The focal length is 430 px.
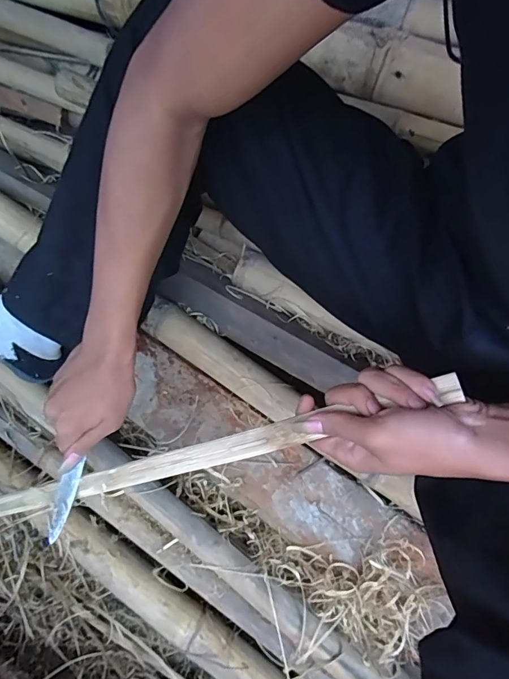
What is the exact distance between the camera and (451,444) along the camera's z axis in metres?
0.276

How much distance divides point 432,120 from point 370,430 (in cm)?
50.2

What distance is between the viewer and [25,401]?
61.7 cm

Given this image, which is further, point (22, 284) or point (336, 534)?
point (336, 534)

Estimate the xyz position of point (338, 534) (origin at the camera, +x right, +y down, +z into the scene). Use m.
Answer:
(0.109, 0.258, 0.559)

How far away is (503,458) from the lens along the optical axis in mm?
278

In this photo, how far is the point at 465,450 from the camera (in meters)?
0.276

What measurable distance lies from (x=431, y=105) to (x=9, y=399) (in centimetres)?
72.4

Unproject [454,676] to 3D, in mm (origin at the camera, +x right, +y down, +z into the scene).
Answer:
(116, 197, 246)

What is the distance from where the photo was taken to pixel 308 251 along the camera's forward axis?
480 mm

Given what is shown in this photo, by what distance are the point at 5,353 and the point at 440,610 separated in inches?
25.18

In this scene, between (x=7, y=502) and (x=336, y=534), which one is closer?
(x=7, y=502)

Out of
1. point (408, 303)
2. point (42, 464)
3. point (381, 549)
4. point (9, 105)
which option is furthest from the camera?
point (9, 105)

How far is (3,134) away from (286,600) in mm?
824

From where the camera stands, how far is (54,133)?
2.268 ft

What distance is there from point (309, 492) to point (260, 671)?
1.023ft

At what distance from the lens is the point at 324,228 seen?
0.454m

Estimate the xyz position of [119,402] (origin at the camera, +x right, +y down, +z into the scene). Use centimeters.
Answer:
(-13.3, 6.3, 42.0)

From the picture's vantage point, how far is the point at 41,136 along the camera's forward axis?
0.685m

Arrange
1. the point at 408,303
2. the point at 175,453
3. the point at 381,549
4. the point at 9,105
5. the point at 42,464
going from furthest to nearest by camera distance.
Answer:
the point at 9,105
the point at 42,464
the point at 381,549
the point at 408,303
the point at 175,453

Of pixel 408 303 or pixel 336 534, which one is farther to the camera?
pixel 336 534

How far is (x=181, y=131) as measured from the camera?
331 millimetres

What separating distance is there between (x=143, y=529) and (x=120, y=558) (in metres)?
0.150
